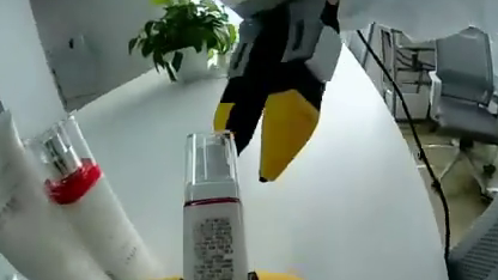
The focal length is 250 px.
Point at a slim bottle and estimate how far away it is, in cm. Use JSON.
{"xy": [214, 266], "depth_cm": 9.8}
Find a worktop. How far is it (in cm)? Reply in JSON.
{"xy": [354, 218], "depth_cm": 22.0}
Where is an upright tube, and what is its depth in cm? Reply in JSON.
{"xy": [19, 212], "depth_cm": 10.8}
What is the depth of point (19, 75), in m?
1.994
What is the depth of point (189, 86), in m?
0.816
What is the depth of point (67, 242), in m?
0.137
